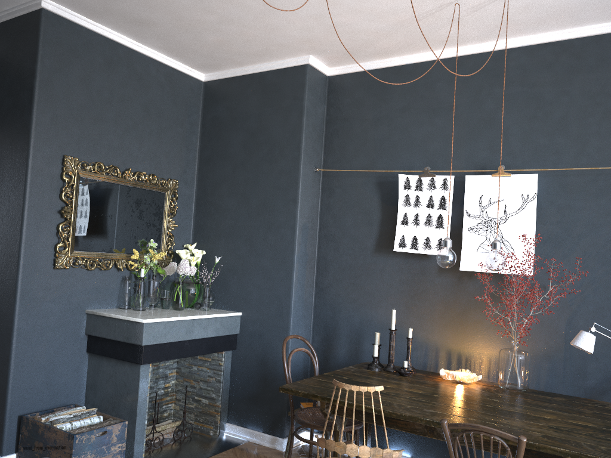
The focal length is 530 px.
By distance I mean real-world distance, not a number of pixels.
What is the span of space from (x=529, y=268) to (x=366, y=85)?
192cm

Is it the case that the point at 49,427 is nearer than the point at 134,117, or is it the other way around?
the point at 49,427

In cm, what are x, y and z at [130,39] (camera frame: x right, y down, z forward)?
(-132, -149, 398)

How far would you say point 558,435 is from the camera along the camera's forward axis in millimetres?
2327

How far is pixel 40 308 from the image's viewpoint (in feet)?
11.4

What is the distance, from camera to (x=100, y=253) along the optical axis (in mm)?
3824

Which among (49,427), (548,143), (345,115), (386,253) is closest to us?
(49,427)

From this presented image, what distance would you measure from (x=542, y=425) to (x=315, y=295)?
6.92ft

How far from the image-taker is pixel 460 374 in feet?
11.1

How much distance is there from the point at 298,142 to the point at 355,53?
2.58 ft

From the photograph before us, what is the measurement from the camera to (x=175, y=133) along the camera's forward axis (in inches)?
175

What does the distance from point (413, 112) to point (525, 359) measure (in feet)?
6.25

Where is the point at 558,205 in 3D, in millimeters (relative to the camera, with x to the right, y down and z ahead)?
(1607, -203, 3357)

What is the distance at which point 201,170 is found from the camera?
4629 mm

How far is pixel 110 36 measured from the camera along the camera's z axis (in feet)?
12.6

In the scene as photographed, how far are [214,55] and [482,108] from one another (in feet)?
6.88

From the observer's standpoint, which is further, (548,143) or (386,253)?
(386,253)

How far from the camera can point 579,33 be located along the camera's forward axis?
11.0 ft

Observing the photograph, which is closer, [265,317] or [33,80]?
[33,80]

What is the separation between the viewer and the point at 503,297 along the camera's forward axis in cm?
349

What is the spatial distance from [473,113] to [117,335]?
2.88 meters

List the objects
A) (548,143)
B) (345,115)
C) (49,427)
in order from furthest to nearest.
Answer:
(345,115) → (548,143) → (49,427)

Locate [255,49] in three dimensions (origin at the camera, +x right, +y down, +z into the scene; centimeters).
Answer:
(-38, -143, 402)
